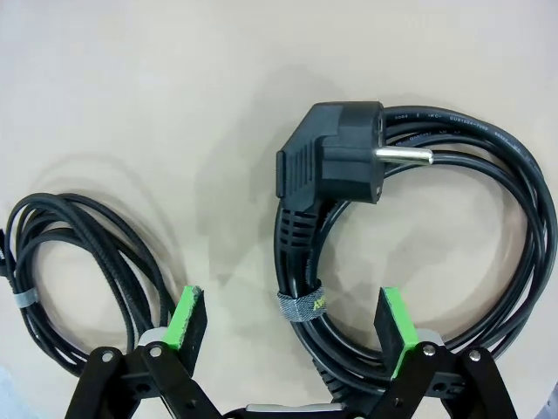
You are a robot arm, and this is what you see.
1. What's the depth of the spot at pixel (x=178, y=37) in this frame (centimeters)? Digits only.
12.2
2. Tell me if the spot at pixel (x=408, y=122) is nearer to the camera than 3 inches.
No.
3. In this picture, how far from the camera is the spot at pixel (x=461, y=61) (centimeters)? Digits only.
11.3
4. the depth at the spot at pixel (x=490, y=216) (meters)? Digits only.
0.134
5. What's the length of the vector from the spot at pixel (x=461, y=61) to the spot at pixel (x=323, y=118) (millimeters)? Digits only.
77
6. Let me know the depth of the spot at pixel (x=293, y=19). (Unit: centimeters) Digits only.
11.6
